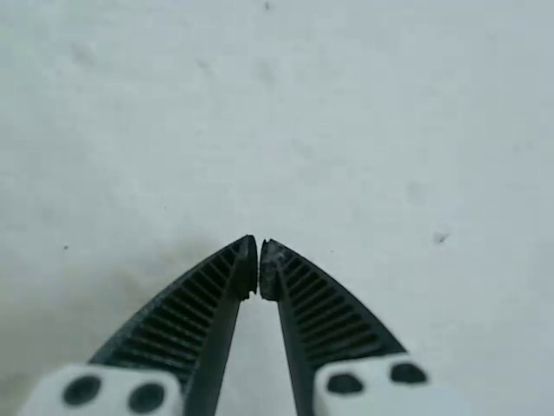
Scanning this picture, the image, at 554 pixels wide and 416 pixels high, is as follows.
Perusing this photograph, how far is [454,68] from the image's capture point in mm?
178

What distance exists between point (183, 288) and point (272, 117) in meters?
0.080

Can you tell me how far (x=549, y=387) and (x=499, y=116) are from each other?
0.127 meters

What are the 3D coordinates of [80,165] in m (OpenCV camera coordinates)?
(-0.067, -0.013, 0.138)

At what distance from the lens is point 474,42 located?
18.2cm

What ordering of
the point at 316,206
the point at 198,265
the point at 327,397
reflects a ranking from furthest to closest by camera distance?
the point at 316,206 > the point at 198,265 > the point at 327,397

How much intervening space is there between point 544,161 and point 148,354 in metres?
0.191

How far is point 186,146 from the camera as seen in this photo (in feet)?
0.483

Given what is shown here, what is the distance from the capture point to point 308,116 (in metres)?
0.159

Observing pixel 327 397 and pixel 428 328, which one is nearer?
pixel 327 397

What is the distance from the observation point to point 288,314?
0.327 ft

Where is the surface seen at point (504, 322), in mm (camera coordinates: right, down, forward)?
(103, 54, 175)

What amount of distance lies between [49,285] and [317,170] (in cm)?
10.5

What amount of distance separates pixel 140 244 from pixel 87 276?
0.065 feet

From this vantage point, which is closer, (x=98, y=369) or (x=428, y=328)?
(x=98, y=369)

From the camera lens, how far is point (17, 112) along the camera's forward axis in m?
0.135

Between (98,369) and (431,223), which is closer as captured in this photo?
(98,369)

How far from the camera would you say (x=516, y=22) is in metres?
0.189

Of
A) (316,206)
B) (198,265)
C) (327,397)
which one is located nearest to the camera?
(327,397)

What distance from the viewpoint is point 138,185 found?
0.142 m

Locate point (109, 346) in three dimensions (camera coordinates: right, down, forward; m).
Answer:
(-0.036, 0.032, 0.087)

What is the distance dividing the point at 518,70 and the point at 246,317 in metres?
0.170

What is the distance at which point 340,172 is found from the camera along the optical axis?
16.1 centimetres
